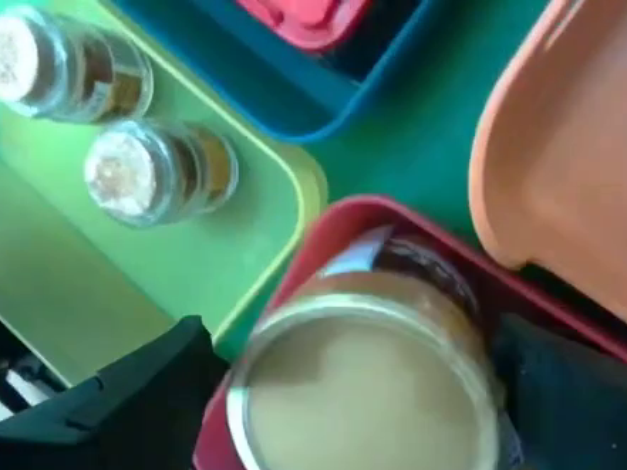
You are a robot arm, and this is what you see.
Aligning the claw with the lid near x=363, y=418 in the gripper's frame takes 2 millimetres to the right and 11 millimetres down.
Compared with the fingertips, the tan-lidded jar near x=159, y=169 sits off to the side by 64 millimetres to the left.
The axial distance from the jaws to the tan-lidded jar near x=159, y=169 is 71 millimetres.
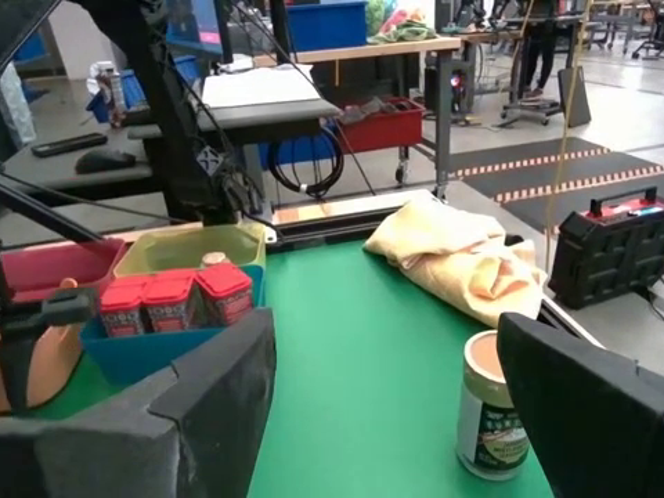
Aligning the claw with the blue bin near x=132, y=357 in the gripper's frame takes 239 millimetres to the left and 213 millimetres down.
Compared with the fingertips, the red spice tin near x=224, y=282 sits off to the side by 150 millimetres to the left.
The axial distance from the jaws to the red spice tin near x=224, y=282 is 360 millimetres.
